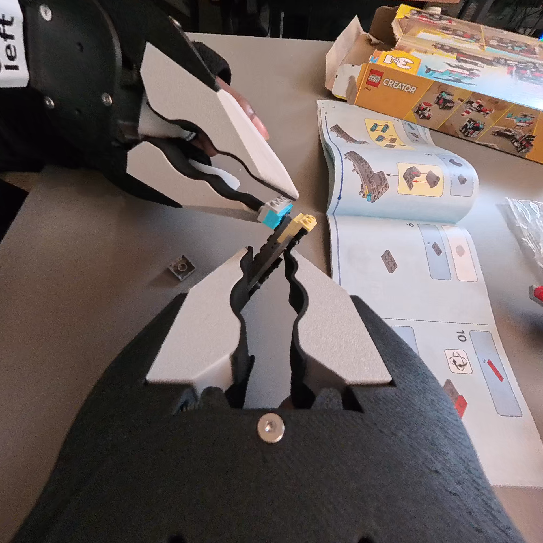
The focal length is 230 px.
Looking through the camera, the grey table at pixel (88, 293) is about 172 millimetres away.
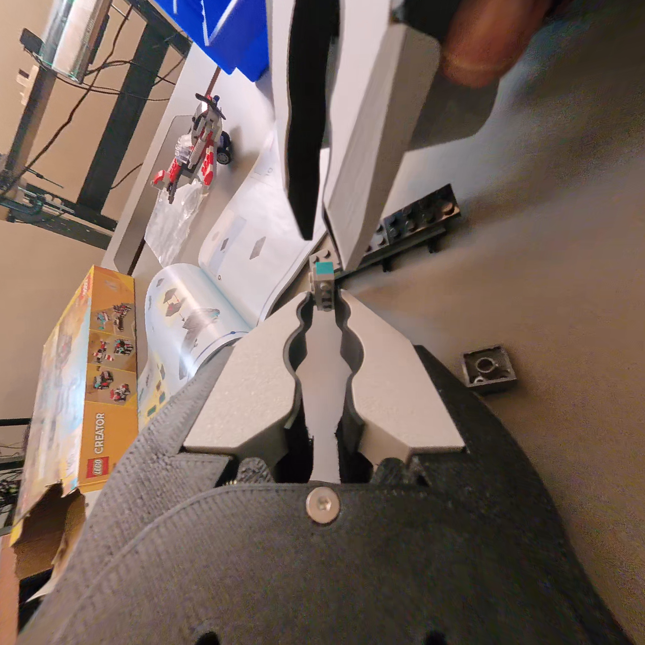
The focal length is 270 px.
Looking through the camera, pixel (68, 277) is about 2090 millimetres away.
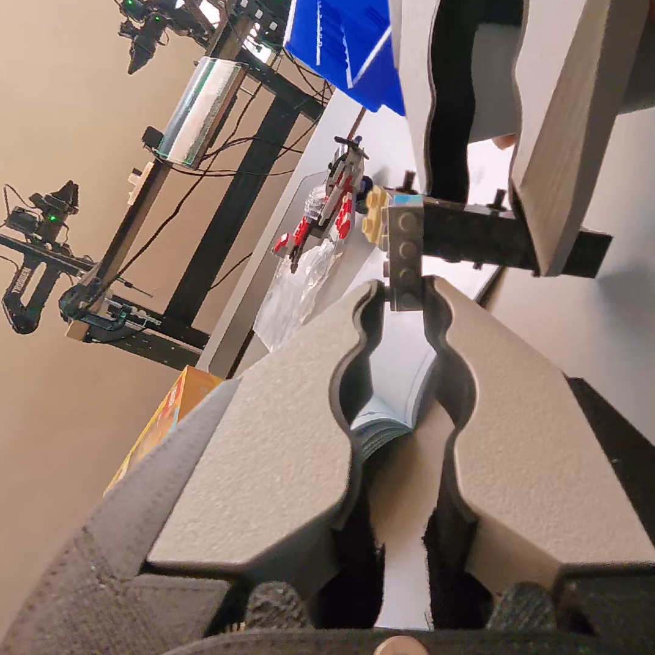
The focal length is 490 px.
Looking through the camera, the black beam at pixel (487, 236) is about 137 millimetres away.
